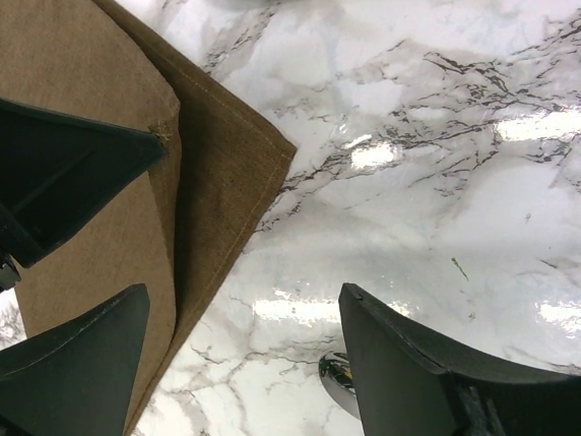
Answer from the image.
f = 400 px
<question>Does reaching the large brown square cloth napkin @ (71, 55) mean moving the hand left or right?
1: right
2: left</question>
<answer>2</answer>
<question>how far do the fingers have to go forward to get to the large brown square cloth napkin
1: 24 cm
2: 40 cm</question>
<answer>1</answer>
